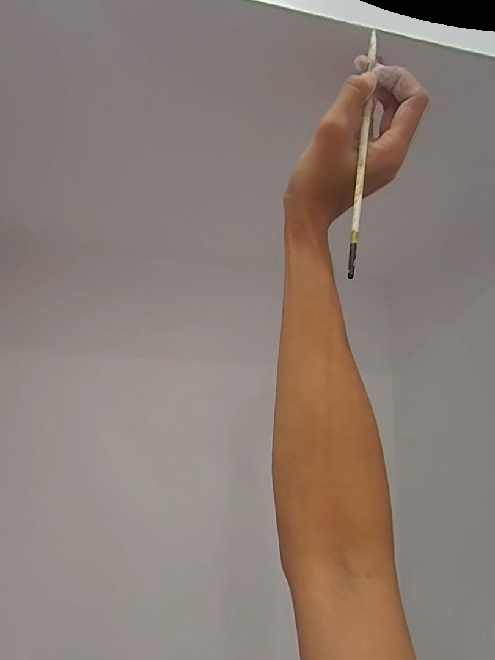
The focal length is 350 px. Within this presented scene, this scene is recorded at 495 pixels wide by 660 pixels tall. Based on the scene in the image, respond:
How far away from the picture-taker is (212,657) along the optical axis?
1.820 ft

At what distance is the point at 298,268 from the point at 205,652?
0.63m

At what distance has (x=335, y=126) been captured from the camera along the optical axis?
0.26 m

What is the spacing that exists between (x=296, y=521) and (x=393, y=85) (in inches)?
12.76

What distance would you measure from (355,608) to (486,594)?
0.46 meters

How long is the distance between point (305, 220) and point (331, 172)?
4.0 centimetres

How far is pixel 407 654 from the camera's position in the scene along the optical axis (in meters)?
0.19

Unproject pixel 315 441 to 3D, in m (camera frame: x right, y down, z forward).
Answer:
(0.047, 0.077, 0.244)

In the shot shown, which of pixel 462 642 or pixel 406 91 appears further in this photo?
pixel 462 642

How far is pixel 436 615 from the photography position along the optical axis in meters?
0.54

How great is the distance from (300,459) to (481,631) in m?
0.50

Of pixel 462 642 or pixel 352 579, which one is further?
pixel 462 642

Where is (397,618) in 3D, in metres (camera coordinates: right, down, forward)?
(0.084, 0.161, 0.197)

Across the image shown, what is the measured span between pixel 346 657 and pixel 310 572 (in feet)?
0.14

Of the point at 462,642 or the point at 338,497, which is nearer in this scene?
the point at 338,497

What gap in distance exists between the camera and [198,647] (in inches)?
22.28

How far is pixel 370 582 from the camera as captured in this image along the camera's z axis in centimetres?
20.4

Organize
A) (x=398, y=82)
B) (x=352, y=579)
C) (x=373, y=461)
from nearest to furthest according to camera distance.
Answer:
(x=352, y=579) → (x=373, y=461) → (x=398, y=82)

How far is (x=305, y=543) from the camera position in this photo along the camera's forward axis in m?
0.23

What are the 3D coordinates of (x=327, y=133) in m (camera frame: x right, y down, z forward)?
(0.059, -0.146, 0.262)

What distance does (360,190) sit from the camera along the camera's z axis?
0.27m

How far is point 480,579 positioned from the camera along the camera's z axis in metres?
0.51

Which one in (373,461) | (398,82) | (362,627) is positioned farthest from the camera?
(398,82)
